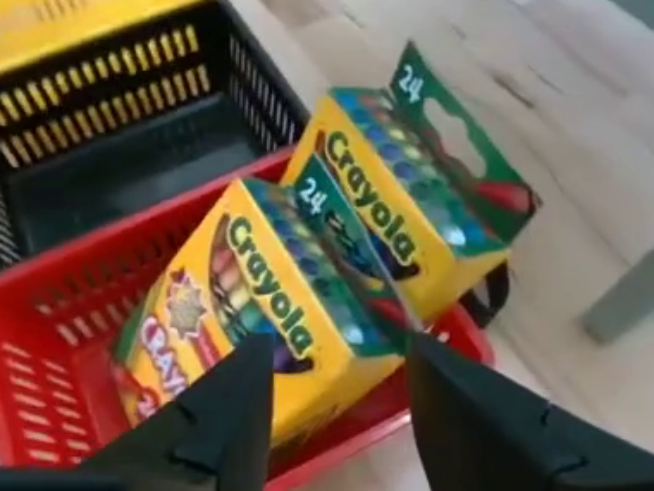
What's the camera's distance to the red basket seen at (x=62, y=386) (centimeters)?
22 cm.
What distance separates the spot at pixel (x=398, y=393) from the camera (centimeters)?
23 cm.
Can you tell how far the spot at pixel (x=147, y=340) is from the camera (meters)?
0.19 m.
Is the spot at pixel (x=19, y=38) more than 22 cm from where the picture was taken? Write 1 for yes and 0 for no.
1
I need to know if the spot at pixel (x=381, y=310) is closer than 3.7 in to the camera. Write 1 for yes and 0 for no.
0
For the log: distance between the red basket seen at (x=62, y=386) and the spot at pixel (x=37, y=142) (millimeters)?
137 mm.
